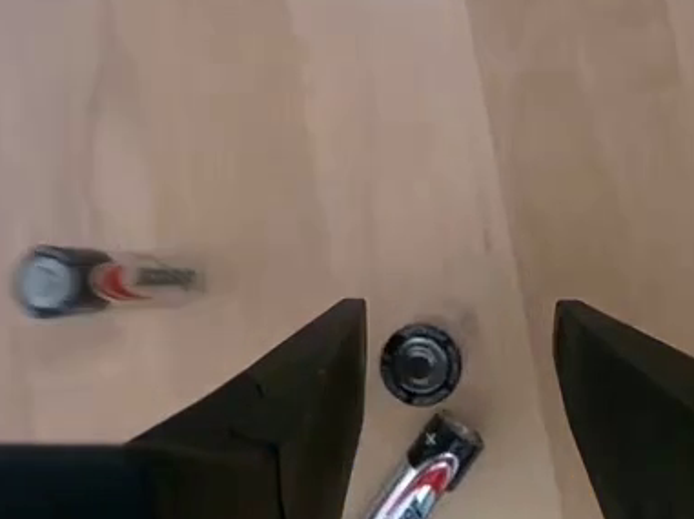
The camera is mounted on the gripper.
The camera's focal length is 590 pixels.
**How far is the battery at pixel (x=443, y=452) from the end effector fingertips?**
4.4 centimeters

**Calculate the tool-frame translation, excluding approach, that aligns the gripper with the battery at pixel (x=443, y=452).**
0.4 centimeters left, then 4.2 centimeters down

